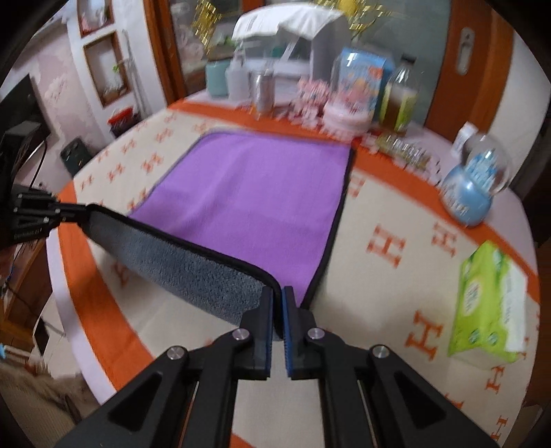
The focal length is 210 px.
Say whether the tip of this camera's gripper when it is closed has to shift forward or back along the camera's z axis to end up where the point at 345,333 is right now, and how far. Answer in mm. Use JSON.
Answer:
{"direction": "forward", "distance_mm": 57}

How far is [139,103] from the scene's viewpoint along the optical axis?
1160mm

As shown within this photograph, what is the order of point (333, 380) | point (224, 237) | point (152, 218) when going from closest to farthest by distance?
point (333, 380) → point (224, 237) → point (152, 218)

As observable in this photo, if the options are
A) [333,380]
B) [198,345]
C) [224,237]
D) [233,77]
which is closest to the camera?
[333,380]

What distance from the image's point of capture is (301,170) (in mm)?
307

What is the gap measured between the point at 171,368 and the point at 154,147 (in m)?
0.484

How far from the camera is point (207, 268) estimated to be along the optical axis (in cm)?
14.0

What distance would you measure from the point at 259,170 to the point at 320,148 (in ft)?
0.387

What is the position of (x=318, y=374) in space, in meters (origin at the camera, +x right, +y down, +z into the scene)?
(0.016, 0.051, 0.065)

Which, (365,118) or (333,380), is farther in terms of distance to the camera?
(365,118)

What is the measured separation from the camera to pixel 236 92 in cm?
49.2

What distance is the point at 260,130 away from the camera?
0.396 metres

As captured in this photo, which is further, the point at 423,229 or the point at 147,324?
the point at 423,229

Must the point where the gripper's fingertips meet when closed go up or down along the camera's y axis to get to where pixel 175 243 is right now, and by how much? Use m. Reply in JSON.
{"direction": "up", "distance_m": 0.031}

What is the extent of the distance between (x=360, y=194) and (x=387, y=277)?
0.130 m

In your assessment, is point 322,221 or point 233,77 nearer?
point 322,221

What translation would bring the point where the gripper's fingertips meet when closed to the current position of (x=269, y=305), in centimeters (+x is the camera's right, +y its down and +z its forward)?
(-0.5, -0.3, -2.9)

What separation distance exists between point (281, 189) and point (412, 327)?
0.244 m

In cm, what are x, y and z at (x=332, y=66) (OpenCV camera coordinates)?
(15.8, -48.1, 43.7)

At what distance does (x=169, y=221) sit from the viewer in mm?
264

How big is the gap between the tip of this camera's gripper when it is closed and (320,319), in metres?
0.092

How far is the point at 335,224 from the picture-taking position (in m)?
0.253

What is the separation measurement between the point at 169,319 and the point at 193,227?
11.8 cm

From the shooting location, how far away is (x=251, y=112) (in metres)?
0.454

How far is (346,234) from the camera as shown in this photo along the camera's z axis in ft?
0.820

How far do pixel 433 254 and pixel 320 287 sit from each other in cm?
17.0

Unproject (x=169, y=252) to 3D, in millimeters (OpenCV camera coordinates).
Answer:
(-84, 13, 151)
